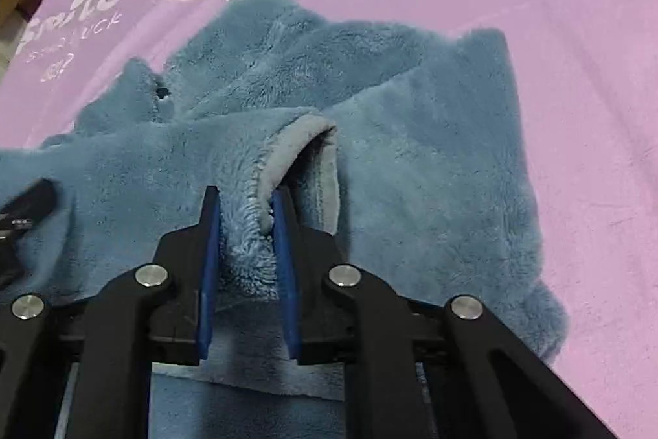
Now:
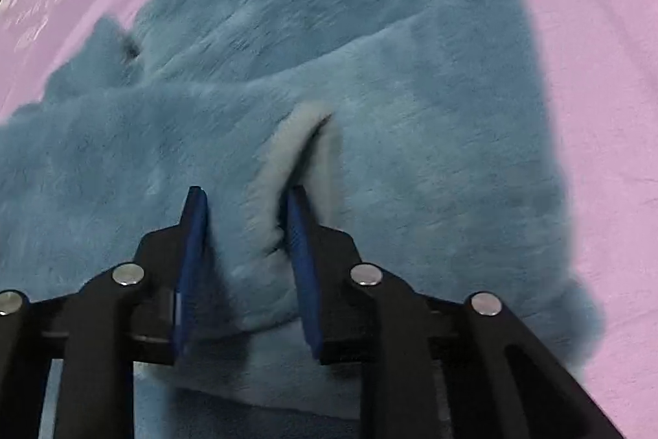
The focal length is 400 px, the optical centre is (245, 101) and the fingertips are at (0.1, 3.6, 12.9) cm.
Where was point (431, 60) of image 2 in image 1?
[423, 108]
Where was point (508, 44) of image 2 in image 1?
[488, 93]
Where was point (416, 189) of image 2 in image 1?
[408, 213]
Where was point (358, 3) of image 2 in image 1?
[363, 56]
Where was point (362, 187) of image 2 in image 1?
[364, 212]
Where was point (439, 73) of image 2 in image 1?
[429, 118]
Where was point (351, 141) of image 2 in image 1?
[356, 174]
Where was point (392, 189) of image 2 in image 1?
[388, 213]
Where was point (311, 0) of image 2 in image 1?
[322, 53]
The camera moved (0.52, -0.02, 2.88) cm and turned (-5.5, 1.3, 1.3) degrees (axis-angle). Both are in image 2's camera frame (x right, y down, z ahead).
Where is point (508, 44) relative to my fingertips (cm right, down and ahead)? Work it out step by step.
Same point in image 1: (488, 93)
Lens distortion: too large to triangulate
Depth: about 11.9 cm
Right of the camera: about 9.4 cm
Down from the camera: about -2.0 cm
Offset = (right, down, depth) - fingertips = (9.4, -2.0, 11.9) - (0.1, 3.6, 12.9) = (9.3, -5.6, -1.0) cm
Between the fingers? no
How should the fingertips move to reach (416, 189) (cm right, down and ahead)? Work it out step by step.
Same point in image 1: (408, 213)
Lens distortion: too large to triangulate
Depth: about 11.3 cm
Right of the camera: about 5.3 cm
Down from the camera: about 2.7 cm
Offset = (right, down, depth) - fingertips = (5.3, 2.7, 11.3) - (0.1, 3.6, 12.9) = (5.2, -0.9, -1.6) cm
Between the fingers? no
